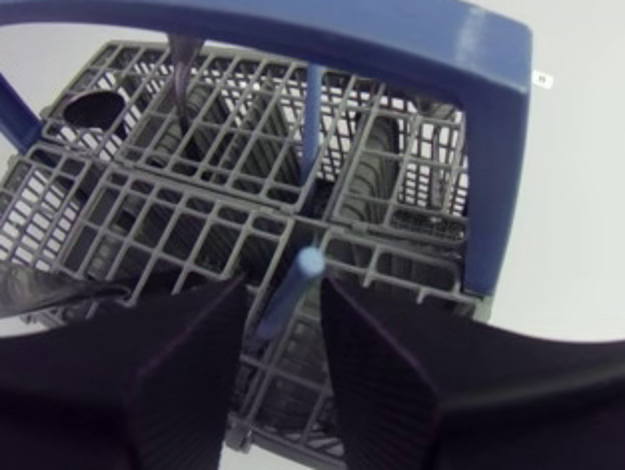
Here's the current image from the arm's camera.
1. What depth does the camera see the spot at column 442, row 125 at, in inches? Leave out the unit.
6
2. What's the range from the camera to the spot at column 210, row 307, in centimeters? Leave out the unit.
8
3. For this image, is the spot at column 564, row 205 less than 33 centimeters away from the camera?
yes
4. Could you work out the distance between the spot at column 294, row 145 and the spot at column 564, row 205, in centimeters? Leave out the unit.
19
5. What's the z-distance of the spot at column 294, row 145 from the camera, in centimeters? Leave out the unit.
17
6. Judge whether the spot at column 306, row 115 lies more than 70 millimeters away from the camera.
yes
